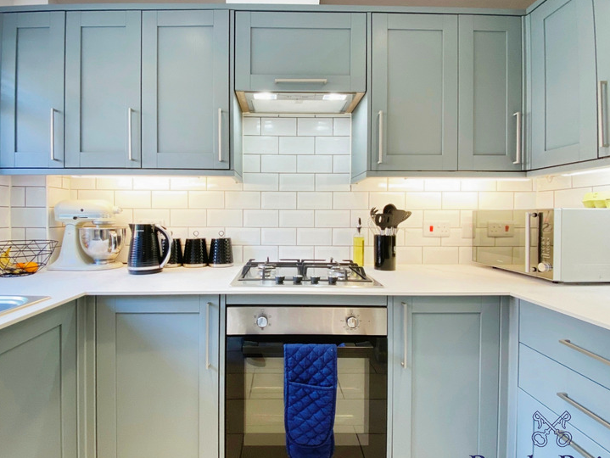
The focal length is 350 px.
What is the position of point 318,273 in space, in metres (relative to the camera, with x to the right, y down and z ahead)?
(0.06, 0.22, 1.69)

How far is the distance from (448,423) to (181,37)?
2.10 meters

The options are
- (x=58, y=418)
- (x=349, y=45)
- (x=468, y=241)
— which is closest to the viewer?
(x=58, y=418)

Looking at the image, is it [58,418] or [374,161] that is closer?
[58,418]

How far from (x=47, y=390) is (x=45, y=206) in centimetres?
105

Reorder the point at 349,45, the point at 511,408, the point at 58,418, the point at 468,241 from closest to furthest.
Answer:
the point at 58,418
the point at 511,408
the point at 349,45
the point at 468,241

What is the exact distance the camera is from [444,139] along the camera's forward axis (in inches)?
69.2

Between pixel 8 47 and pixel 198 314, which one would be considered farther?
pixel 8 47

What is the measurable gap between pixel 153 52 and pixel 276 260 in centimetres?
124

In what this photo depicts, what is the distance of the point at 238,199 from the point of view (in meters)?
2.03

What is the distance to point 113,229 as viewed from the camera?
1.79 metres

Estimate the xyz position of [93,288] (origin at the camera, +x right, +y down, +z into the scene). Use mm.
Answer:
(-836, 237, 1321)

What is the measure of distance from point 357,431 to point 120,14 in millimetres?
2171

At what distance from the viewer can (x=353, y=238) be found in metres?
2.07

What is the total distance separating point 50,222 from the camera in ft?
5.87

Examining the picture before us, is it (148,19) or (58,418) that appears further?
(148,19)

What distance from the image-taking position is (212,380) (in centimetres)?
136

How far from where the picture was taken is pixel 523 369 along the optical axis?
54.5 inches

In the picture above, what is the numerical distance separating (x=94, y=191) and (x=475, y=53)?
2145mm

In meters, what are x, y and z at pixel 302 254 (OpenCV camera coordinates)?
(-0.02, 0.16, 2.06)

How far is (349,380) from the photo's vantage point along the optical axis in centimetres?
142

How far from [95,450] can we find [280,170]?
5.21ft

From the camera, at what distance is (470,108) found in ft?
5.81
